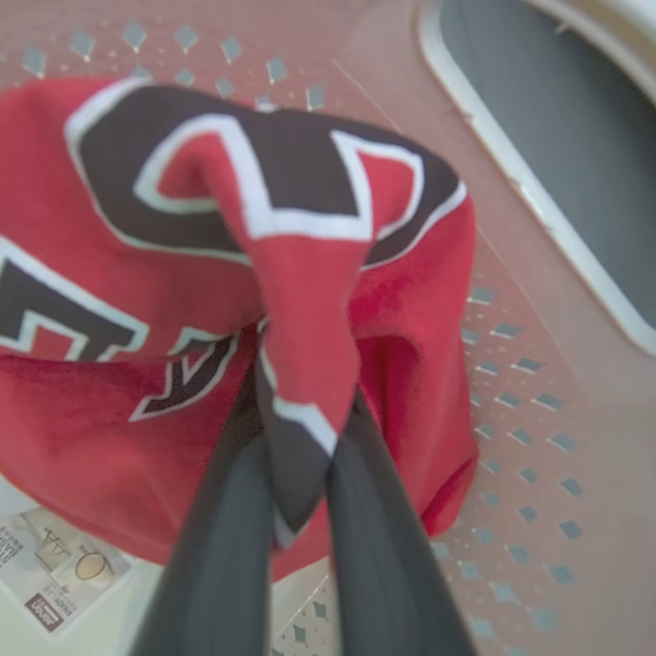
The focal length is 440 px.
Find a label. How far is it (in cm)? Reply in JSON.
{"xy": [57, 570], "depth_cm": 19.1}
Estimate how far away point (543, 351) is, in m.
0.12
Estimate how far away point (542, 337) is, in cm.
12.0
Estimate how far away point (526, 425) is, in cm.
13.6
